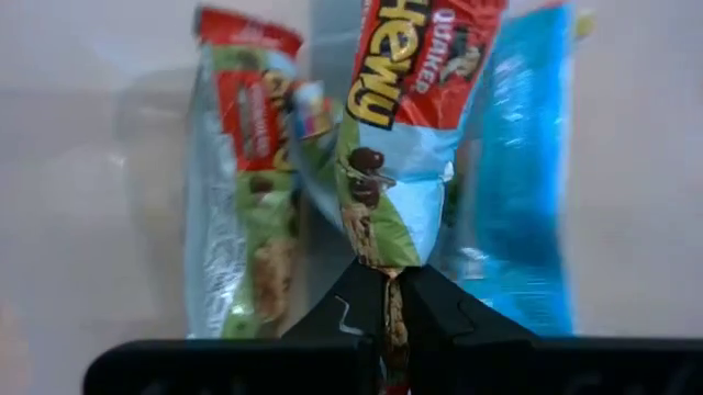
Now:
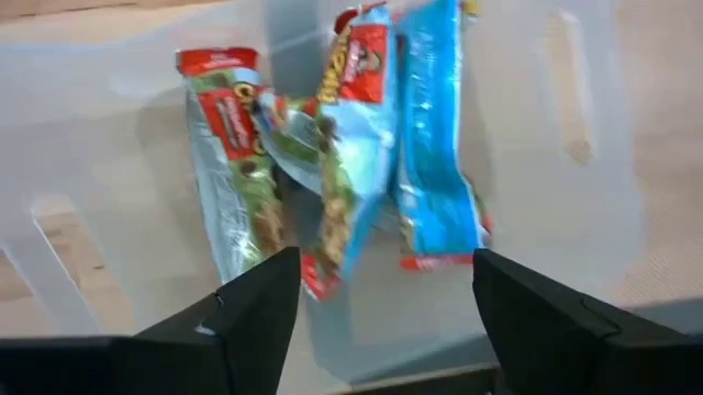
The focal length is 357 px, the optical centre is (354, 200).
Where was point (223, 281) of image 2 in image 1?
[192, 335]
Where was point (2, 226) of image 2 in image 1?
out of view
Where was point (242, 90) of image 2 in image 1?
[274, 79]
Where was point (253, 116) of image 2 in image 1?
[282, 117]
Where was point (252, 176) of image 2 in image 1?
[264, 197]
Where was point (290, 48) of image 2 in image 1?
[340, 44]
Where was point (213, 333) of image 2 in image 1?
on the gripper
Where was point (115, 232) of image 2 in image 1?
[58, 246]
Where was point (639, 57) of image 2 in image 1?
out of view
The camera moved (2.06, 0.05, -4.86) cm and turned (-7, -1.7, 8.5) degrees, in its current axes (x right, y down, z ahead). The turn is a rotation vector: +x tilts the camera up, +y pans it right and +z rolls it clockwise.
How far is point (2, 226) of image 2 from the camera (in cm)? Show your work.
Same point in image 1: out of view, so can't triangulate
Depth by eye ≈ 18.8 cm
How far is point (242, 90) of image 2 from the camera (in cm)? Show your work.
Same point in image 1: (274, 79)
Lens distortion: small
Without the rotation = (274, 79) rotated by (7, 1.7, -8.5) degrees = (260, 43)
Disparity in y = 43 − 90 = -47 px
Pixels from centre = 43 − 200 = -157 px
Depth = (focal length × move down − pixels from centre × move ahead) / disparity = (357 × 0.05 − (-157) × (-4.86)) / (-47) = (17.85 − 763.02) / (-47) = -745.17 / (-47) = 15.9 cm
